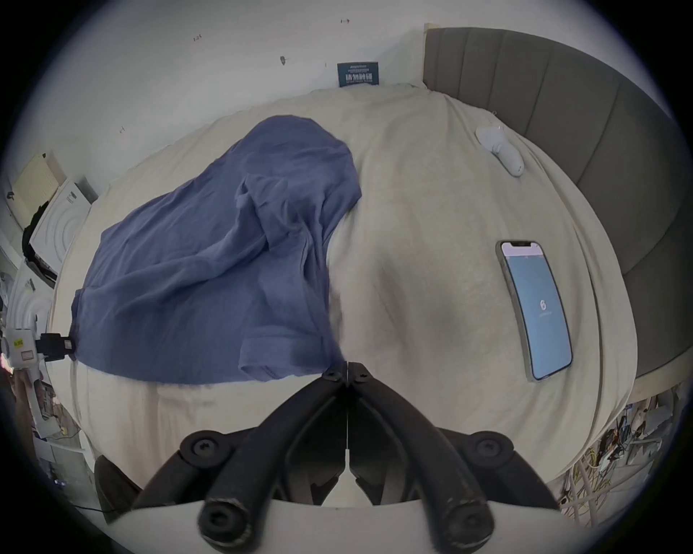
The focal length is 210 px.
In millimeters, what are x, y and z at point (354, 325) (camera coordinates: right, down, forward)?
(6, 38, 157)

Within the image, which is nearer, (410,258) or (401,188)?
(410,258)

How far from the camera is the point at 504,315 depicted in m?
0.15

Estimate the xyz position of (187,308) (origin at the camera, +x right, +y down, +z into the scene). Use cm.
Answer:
(-17.4, 3.4, 17.9)

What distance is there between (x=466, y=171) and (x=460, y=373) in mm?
254

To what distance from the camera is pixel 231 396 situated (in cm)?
14.0

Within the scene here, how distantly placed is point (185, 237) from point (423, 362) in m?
0.31

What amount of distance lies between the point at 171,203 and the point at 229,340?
27.0cm

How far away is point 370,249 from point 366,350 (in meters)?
0.09

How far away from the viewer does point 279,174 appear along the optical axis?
23.2 centimetres

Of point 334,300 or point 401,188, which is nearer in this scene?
point 334,300

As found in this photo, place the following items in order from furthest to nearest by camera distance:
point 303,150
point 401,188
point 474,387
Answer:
point 303,150 → point 401,188 → point 474,387

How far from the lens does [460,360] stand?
136 mm

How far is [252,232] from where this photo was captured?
0.19m

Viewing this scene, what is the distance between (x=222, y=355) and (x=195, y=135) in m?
0.84

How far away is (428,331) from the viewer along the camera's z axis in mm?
149

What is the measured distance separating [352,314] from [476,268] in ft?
0.41

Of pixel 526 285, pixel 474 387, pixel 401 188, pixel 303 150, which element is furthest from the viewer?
pixel 303 150

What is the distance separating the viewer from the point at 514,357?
0.13m

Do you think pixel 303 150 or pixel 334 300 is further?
pixel 303 150

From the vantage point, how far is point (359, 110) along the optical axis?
13.89 inches

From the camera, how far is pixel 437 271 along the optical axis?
172 mm

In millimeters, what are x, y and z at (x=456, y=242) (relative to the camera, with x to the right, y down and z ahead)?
(109, -35, 183)
